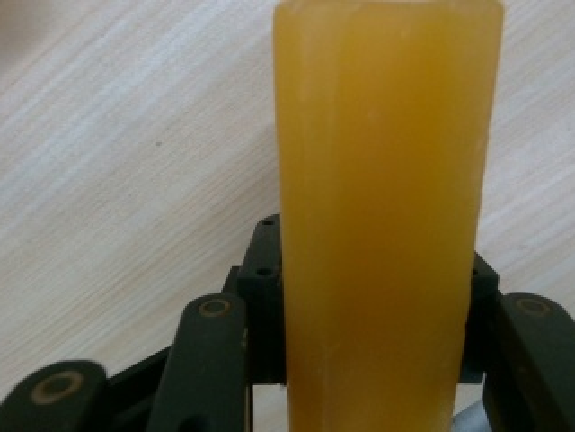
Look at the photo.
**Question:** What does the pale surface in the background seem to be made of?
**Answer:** Wood or wood-look laminate

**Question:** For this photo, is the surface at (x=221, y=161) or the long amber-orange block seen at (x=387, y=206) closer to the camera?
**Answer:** The long amber-orange block seen at (x=387, y=206).

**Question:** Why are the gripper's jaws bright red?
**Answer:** The gripper's jaws aren't red; they are black.

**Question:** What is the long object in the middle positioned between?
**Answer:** The black gripper's two sides

